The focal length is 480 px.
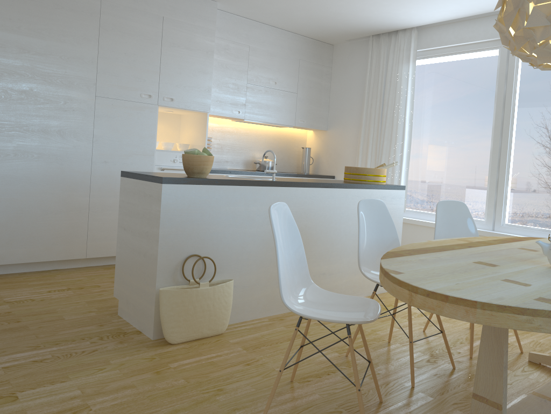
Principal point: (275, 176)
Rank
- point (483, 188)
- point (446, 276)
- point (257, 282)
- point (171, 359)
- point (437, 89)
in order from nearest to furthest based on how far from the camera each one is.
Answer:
point (446, 276) < point (171, 359) < point (257, 282) < point (483, 188) < point (437, 89)

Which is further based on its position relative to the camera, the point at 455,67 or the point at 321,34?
the point at 321,34

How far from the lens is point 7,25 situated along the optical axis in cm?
375

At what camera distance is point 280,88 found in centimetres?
588

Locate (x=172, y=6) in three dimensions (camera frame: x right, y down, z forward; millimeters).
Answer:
(-1006, -1663, 4649)

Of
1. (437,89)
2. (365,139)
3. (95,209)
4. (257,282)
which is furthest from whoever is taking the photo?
(365,139)

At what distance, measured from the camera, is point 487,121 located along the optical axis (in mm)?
4888

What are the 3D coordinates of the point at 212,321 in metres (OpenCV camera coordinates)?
(-0.38, 0.87, 2.86)

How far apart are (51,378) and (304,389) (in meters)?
1.19

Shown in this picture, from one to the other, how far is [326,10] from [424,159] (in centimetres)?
198

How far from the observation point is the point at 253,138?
20.2 ft

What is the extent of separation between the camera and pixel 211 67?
16.3ft

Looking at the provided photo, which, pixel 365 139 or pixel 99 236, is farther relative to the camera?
pixel 365 139

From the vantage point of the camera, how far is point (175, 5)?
15.3 feet

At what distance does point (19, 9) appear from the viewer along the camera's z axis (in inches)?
150

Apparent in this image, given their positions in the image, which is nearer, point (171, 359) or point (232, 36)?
point (171, 359)

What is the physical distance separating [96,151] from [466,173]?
371cm

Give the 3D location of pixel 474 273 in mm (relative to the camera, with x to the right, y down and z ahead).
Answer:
(730, 354, 1749)

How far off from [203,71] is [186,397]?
11.4ft

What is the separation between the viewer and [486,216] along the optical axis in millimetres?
4847

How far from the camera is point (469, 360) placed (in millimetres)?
2795

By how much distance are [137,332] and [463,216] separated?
2313 millimetres

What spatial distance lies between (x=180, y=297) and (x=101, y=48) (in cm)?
258
